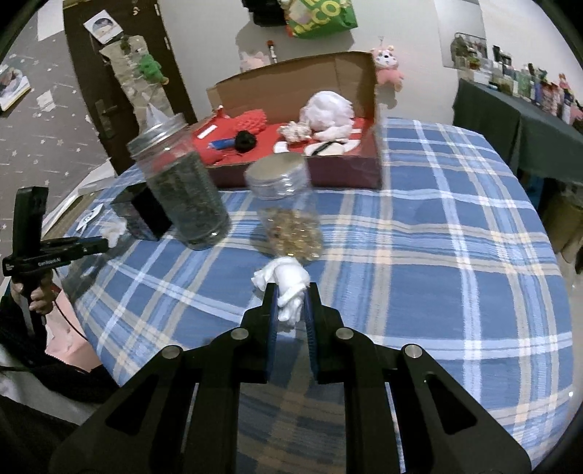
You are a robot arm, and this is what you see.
Would the surface at (360, 180) be more than 0.5 m from the camera in this shot? Answer yes or no. no
What's the depth of the surface at (113, 118) in this frame? Answer in metres. Just the number. 0.915
Depth of the surface at (442, 86) from the viewer? Answer in metres. Just the number. 0.812
Can you tell if the surface at (346, 274) is closer to the camera than the surface at (288, 132)? Answer yes or no. yes
How far is the surface at (340, 175) from where the picture was taken? Answer in metres. Just the number. 0.218
How far is the surface at (204, 277) from me, looking through this camera? Answer in metres. Just the number. 0.189
